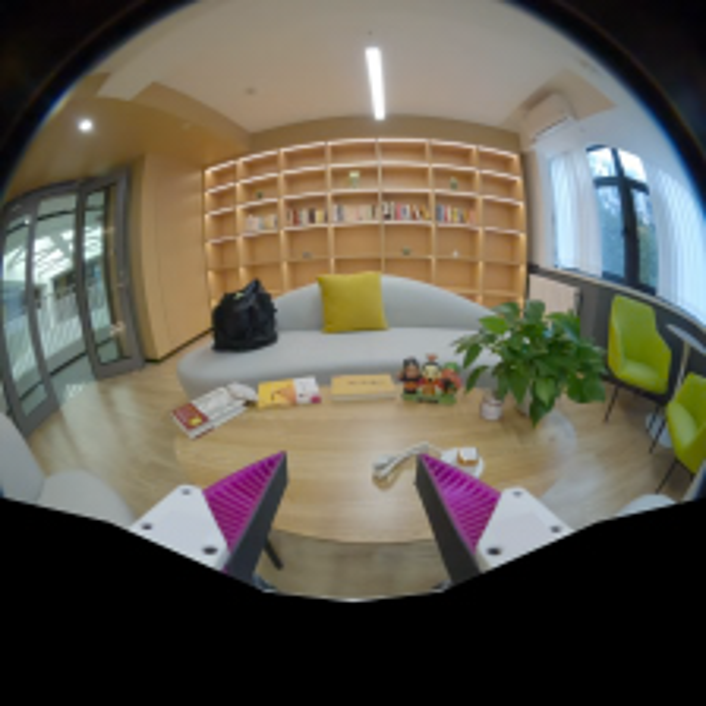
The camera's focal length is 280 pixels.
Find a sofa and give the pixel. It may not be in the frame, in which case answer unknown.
(351, 345)

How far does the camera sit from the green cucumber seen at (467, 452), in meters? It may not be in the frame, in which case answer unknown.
unknown

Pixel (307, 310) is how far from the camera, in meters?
Around 1.75 m

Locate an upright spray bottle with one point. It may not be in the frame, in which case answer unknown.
unknown

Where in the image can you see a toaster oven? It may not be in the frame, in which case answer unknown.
unknown

